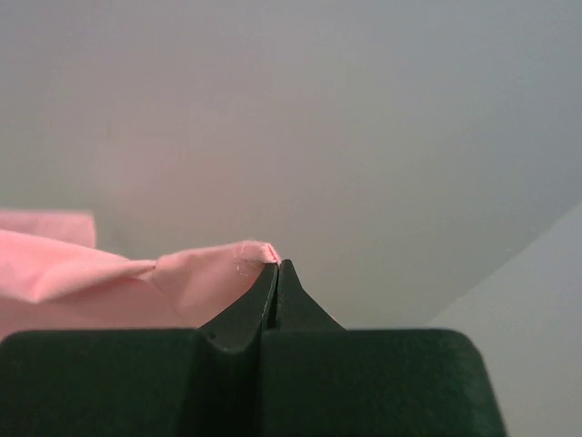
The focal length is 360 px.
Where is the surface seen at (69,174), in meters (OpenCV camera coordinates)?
(-0.278, -0.058, 0.443)

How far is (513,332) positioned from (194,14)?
1.740 feet

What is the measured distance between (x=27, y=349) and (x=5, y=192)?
566 mm

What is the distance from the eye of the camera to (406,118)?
365 millimetres

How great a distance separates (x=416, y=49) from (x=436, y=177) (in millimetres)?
150

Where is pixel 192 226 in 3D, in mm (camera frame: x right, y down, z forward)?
(-138, 7, 495)

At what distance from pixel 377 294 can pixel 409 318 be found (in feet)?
0.32

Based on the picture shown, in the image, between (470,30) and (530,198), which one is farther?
(530,198)

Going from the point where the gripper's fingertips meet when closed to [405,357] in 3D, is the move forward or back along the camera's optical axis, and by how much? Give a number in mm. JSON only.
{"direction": "back", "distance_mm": 117}

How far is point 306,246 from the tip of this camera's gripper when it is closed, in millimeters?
362

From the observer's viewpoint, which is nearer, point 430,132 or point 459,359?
point 459,359

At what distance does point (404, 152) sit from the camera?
0.39 m

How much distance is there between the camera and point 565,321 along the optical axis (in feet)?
1.37

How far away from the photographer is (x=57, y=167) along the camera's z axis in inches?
17.16

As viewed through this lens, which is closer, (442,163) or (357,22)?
(357,22)

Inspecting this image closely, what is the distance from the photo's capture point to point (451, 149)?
38.7cm

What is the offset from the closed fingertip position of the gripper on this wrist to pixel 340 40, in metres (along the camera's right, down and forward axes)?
(0.048, -0.180, 0.169)

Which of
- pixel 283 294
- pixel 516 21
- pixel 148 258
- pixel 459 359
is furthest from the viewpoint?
pixel 148 258

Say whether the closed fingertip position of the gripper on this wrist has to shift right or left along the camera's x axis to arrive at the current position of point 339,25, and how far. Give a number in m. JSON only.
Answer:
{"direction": "right", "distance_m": 0.046}

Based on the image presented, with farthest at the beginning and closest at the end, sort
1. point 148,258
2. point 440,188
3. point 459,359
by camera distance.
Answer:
point 148,258 → point 440,188 → point 459,359

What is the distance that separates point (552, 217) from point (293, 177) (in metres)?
0.33

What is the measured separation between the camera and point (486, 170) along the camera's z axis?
402mm

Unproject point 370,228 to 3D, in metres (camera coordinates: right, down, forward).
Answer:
(0.103, 0.010, 0.478)

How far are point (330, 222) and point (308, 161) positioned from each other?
101 millimetres

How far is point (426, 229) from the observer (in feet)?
1.55

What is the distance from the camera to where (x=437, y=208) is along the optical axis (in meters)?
0.45

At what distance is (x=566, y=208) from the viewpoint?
433 millimetres
